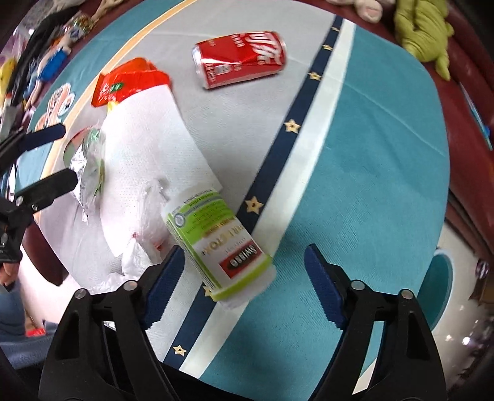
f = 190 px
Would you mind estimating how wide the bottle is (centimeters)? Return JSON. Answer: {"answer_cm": 4.3}
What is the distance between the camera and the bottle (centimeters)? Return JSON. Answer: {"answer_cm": 11.8}
